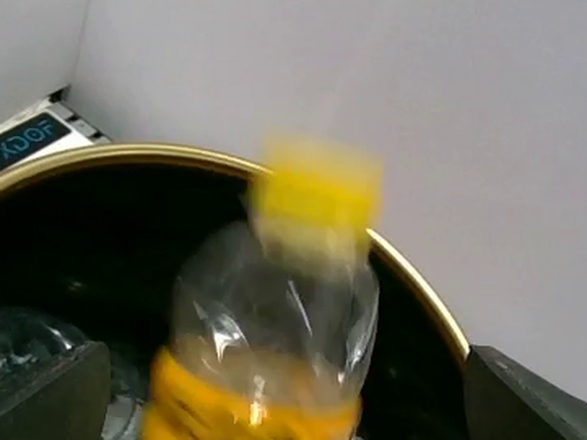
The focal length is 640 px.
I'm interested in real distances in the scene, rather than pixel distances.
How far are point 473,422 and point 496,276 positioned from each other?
45.5 centimetres

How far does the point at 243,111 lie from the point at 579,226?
0.313 m

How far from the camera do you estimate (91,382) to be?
0.137 metres

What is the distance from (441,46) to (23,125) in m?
0.389

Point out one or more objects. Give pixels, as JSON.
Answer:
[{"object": "clear bottle", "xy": [262, 380]}]

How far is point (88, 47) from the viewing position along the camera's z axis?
658 millimetres

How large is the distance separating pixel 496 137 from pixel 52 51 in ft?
1.359

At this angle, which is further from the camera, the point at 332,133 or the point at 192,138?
the point at 192,138

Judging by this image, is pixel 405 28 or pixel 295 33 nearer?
pixel 405 28

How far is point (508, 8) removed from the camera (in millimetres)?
463

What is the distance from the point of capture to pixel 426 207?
567mm

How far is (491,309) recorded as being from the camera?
0.586 m

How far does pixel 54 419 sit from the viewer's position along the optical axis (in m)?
0.116

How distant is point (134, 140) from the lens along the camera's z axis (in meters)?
0.690

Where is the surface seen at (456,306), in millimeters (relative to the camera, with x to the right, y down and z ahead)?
(156, 83, 603)

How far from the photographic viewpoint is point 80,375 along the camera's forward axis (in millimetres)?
130

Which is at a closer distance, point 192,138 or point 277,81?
point 277,81

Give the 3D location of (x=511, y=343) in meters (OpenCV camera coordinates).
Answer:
(0.208, 0.118, 0.595)
